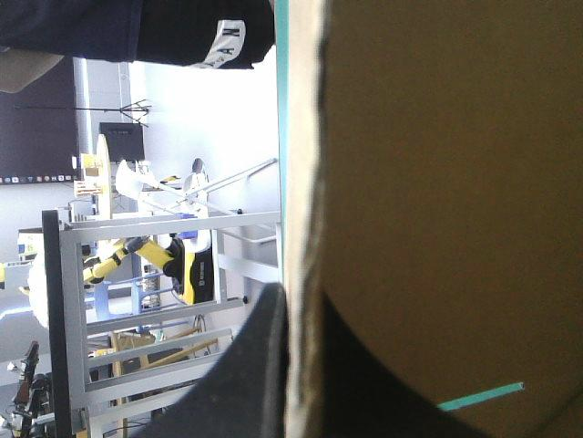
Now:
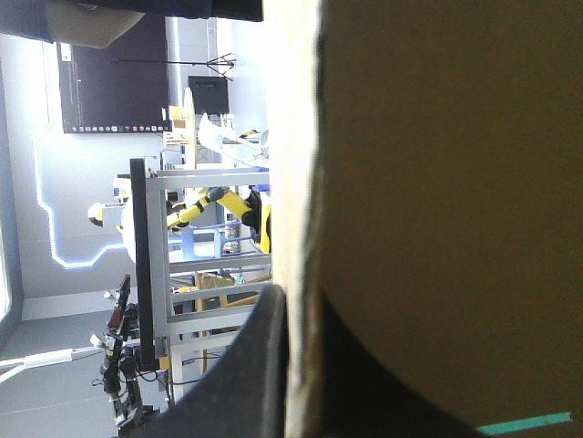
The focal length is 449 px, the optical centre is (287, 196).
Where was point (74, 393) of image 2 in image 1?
out of view
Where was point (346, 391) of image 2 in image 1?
on the gripper
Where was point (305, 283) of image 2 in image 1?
moved
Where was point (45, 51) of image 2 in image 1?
out of view
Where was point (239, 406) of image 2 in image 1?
on the gripper
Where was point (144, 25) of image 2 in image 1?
[50, 71]
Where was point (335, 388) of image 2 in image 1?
on the gripper
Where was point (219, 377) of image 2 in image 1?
on the gripper
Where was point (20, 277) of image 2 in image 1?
out of view
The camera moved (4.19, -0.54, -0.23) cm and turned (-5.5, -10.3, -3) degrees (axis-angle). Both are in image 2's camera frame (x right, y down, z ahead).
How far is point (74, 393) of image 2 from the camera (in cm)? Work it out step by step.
In image 1: out of view, so can't triangulate
Estimated depth ≈ 327.6 cm
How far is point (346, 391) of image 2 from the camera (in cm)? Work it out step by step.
In image 1: it moves with the camera, so can't triangulate
Estimated depth ≈ 7.0 cm
